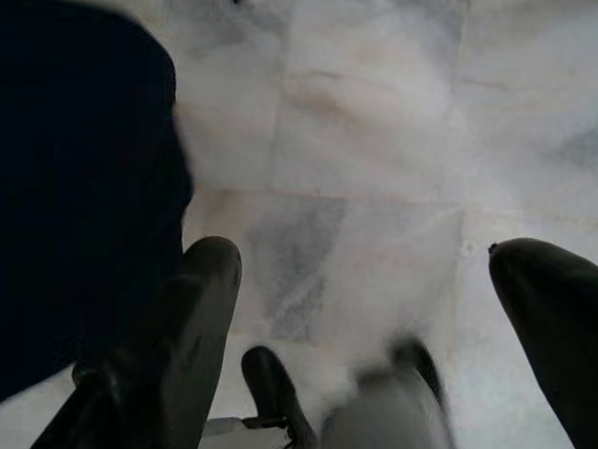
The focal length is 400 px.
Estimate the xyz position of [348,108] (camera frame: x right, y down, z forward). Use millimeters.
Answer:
(78, -183, 614)

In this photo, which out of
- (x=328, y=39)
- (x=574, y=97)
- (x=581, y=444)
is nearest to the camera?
(x=581, y=444)

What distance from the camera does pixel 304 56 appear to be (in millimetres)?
634

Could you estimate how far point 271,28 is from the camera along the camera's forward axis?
2.136ft

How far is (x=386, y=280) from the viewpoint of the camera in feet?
1.948

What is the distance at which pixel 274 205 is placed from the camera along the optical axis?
647 millimetres

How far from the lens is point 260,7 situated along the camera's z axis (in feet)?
2.156

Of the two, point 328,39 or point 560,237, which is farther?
point 328,39

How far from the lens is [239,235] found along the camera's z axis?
2.177 feet

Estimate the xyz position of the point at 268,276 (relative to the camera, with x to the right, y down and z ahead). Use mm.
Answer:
(-51, 85, 650)

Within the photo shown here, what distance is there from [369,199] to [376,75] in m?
0.190

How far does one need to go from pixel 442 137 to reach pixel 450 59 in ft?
0.378

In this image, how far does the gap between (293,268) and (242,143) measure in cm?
22.7

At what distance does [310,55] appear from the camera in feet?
2.070

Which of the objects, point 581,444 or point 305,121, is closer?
point 581,444

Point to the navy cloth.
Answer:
(78,187)

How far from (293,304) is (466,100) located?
0.408m

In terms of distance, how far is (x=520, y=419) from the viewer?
1.775ft
